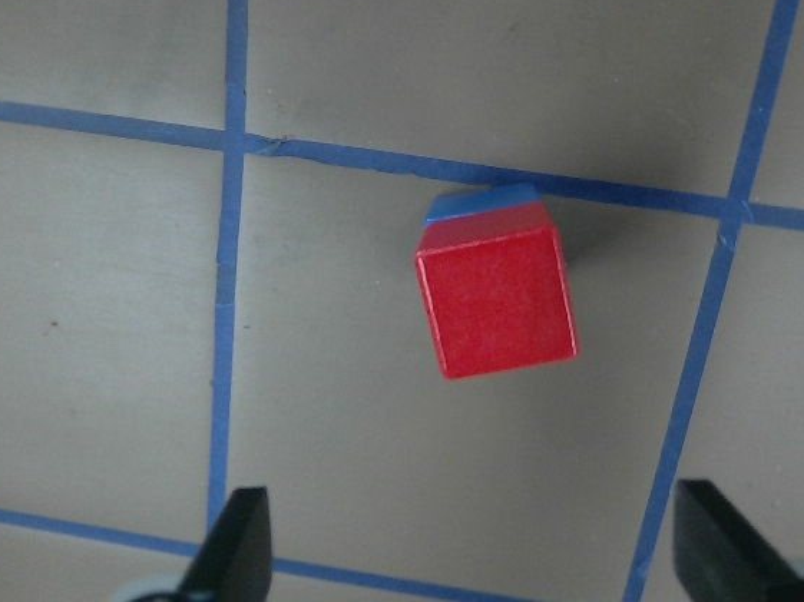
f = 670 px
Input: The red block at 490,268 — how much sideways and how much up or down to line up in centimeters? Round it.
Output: 1 centimeter right, 5 centimeters up
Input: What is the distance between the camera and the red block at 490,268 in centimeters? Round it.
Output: 23 centimeters
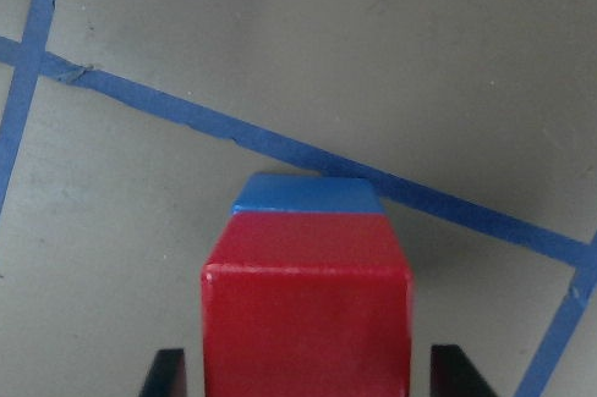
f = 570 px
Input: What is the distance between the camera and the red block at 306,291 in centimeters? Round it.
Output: 13 centimeters
